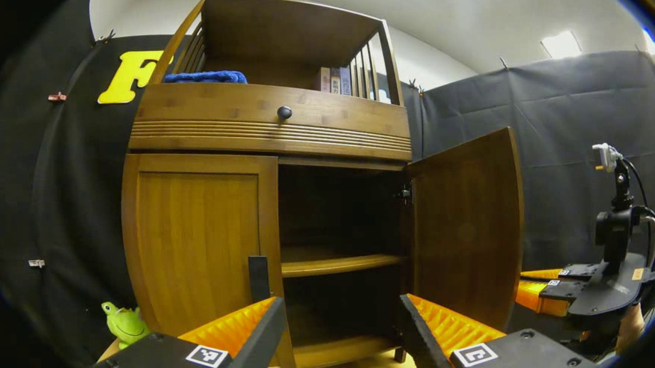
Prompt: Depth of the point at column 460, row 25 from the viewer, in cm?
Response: 164 cm.

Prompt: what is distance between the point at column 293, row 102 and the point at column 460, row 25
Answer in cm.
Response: Straight line: 249 cm.

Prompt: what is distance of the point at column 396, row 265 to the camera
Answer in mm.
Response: Approximately 526 mm.

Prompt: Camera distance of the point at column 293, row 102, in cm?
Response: 43 cm, roughly.

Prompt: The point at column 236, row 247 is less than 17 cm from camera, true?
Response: No

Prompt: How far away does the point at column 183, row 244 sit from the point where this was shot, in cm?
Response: 33 cm, roughly.

